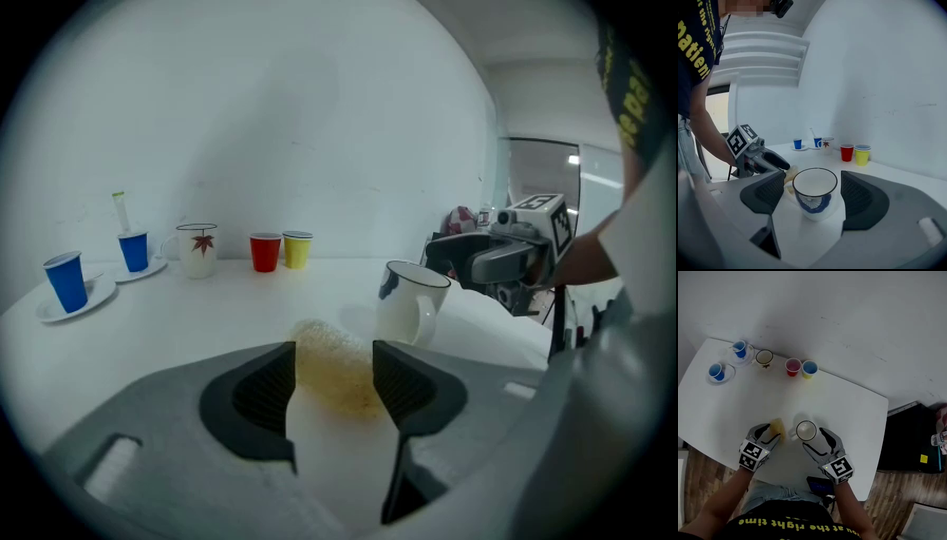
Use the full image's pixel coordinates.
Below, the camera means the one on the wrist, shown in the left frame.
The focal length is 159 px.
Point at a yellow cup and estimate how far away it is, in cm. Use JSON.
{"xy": [297, 251], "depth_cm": 36.0}
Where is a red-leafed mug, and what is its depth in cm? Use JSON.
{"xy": [196, 251], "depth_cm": 22.7}
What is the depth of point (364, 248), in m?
0.568
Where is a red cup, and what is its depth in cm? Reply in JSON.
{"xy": [265, 254], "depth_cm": 31.5}
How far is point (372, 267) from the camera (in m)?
0.494
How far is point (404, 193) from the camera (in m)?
0.567
